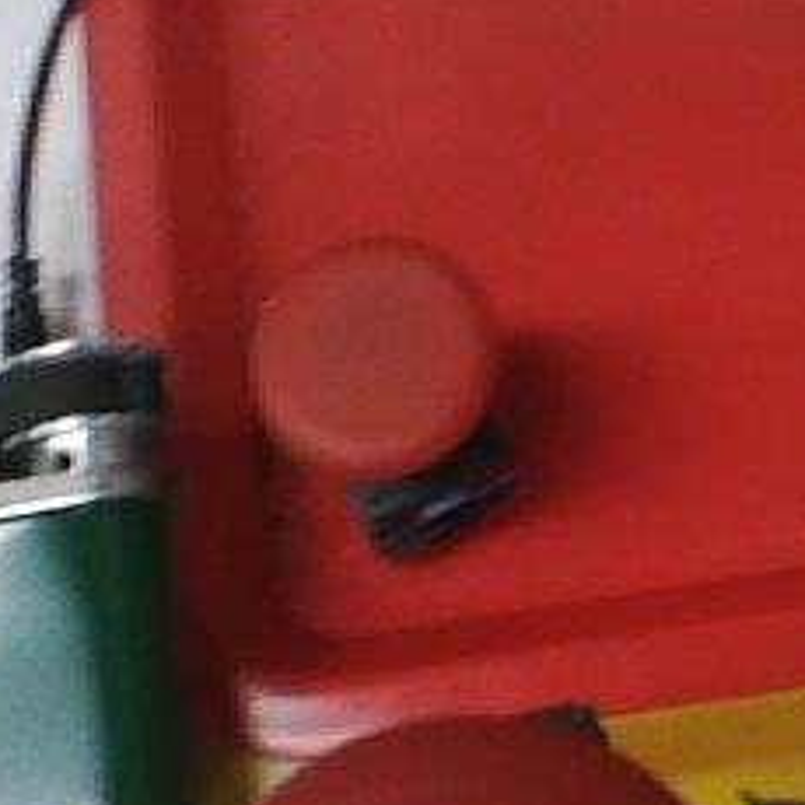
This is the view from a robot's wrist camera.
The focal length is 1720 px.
the red button near (376, 344) z-depth: 26.1 cm
required jaw opening for the red button near (376, 344): 3.7 cm
